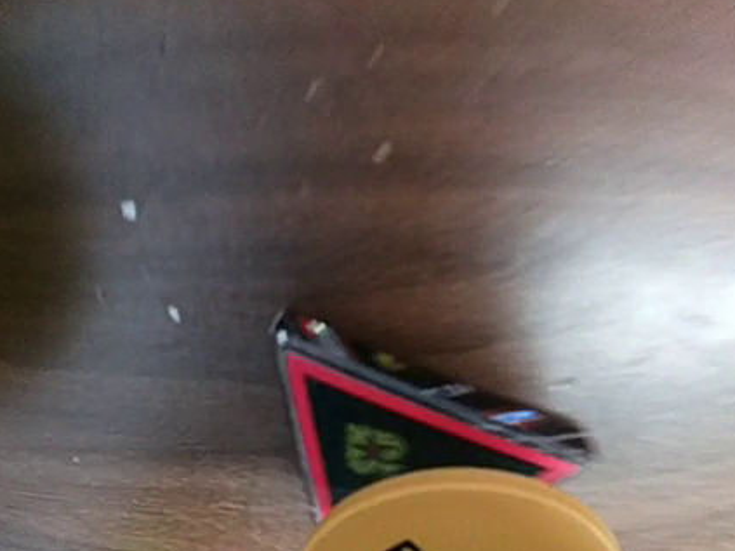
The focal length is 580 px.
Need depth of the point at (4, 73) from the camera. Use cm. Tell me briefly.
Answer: Close to 10.2 cm.
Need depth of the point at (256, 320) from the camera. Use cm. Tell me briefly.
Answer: Close to 11.3 cm.
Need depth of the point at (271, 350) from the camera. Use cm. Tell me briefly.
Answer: Close to 11.5 cm.
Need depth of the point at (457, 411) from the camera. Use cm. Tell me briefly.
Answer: Close to 10.5 cm.
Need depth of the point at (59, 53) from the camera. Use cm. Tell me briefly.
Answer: Close to 9.9 cm.
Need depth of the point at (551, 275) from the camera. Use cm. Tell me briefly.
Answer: Close to 10.5 cm.
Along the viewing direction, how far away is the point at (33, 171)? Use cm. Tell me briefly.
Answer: Roughly 10.8 cm from the viewpoint.
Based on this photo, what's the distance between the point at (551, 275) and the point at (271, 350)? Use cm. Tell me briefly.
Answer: approx 5.6 cm
